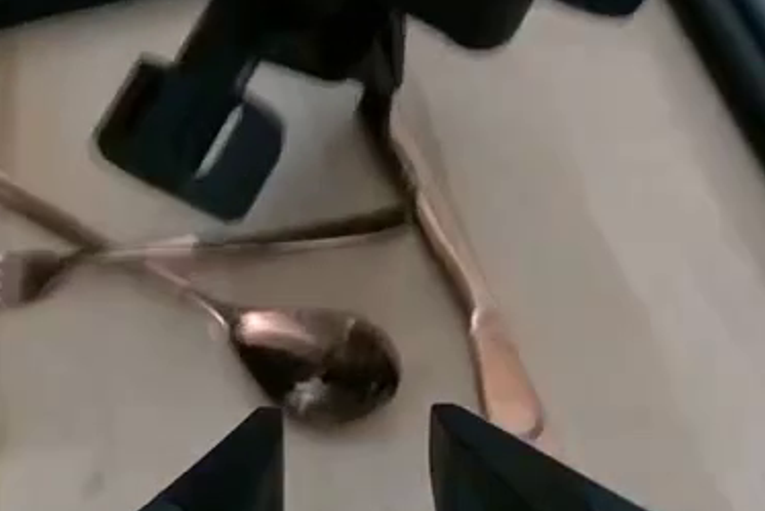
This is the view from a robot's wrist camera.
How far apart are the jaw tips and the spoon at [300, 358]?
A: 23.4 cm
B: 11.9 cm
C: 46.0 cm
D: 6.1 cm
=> B: 11.9 cm
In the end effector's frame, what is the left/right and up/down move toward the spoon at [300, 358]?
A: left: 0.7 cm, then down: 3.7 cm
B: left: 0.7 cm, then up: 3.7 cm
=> A: left: 0.7 cm, then down: 3.7 cm
